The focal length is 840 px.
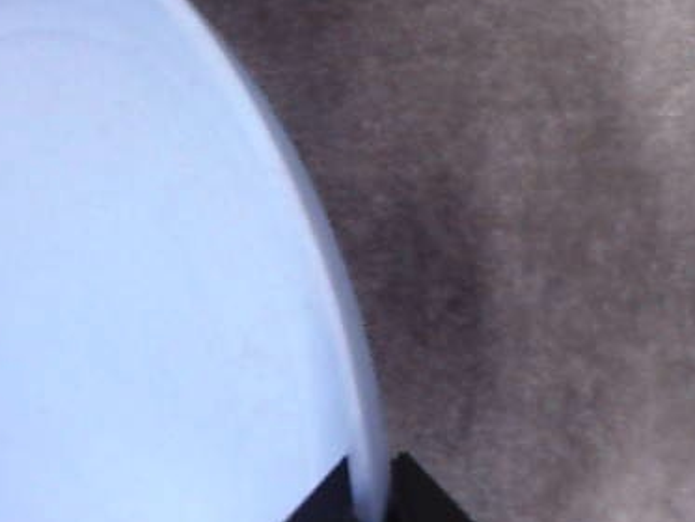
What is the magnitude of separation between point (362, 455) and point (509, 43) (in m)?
0.110

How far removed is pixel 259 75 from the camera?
0.678 ft

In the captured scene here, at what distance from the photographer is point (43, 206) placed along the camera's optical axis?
6.73 inches

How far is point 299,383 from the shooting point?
13.2cm

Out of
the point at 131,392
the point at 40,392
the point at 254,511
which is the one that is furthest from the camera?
the point at 40,392

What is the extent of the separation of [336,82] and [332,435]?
0.097m

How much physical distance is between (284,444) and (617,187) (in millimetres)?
83

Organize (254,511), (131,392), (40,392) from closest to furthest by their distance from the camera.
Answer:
(254,511) → (131,392) → (40,392)

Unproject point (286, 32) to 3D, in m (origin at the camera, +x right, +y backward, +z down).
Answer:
(-0.015, -0.204, -0.055)

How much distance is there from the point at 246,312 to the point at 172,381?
2.7 centimetres

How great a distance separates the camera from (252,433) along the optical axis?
0.465 ft

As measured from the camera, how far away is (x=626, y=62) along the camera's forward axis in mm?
166

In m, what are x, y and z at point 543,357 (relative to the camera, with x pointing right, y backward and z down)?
(0.040, -0.170, 0.020)

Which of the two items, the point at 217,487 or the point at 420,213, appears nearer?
the point at 217,487

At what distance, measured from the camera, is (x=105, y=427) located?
17.1 cm

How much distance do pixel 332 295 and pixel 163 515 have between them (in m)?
0.087

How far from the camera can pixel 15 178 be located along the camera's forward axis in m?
0.174

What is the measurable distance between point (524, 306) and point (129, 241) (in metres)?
0.079

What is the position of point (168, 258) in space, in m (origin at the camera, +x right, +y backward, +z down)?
(-0.031, -0.149, 0.000)

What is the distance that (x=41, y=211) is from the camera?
0.562 ft

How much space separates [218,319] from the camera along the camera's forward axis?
143 millimetres

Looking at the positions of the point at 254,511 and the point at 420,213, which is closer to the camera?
the point at 254,511

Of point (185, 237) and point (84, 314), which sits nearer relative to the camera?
point (185, 237)
